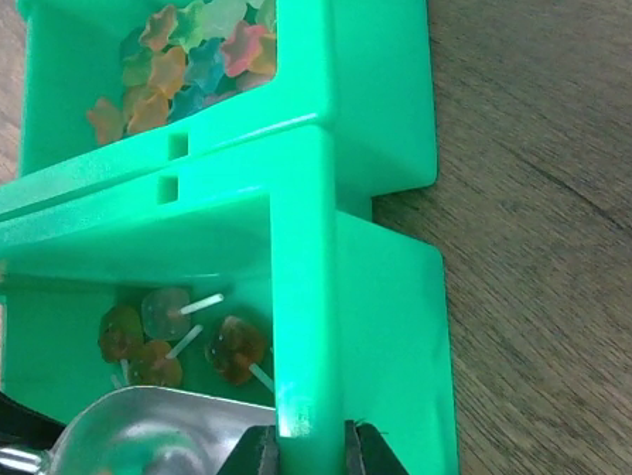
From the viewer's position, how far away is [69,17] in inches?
9.04

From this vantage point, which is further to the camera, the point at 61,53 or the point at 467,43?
the point at 61,53

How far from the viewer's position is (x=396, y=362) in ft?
0.409

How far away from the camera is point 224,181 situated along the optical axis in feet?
0.326

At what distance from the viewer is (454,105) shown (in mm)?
164

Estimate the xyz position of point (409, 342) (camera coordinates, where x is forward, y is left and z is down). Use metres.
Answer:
(0.131, -0.022, 0.025)

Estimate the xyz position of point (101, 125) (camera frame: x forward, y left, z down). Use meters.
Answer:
(0.229, 0.090, -0.047)

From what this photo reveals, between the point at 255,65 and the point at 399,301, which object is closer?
the point at 399,301

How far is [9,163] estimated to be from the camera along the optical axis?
307 millimetres

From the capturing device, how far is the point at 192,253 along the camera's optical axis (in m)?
0.148

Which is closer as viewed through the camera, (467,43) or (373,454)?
(373,454)

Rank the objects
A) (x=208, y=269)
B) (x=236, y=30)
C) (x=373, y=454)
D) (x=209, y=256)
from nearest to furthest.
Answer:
(x=373, y=454), (x=209, y=256), (x=208, y=269), (x=236, y=30)

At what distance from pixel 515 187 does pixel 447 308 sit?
0.038 metres

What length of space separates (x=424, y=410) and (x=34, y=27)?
0.680 ft

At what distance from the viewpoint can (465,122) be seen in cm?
16.2

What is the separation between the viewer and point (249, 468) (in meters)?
0.072

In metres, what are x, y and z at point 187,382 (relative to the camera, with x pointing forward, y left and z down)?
(0.198, 0.047, 0.053)

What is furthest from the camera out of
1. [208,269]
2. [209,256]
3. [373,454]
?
[208,269]

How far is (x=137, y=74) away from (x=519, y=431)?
0.655 feet

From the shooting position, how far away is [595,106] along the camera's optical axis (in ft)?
0.468

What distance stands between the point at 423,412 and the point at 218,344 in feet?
0.254

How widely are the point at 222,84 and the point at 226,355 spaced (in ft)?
0.330

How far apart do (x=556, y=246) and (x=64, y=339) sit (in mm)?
175
